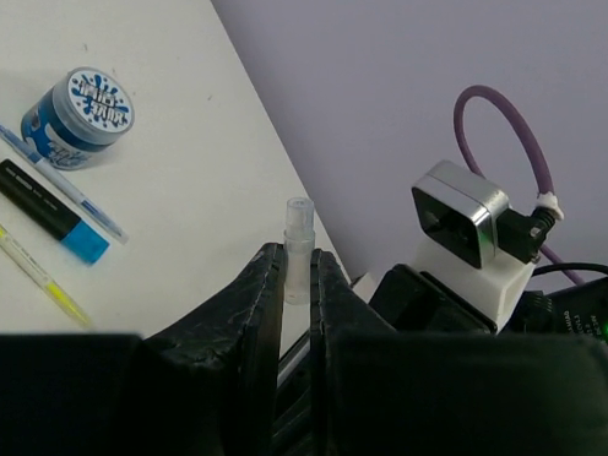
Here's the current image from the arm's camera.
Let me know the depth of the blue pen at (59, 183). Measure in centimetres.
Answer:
41.2
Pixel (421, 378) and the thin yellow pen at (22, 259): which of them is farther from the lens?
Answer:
thin yellow pen at (22, 259)
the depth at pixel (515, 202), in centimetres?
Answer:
66.6
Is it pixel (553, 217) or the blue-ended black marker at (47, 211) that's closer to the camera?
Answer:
pixel (553, 217)
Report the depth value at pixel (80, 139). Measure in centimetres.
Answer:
38.9
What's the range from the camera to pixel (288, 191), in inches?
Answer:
28.2
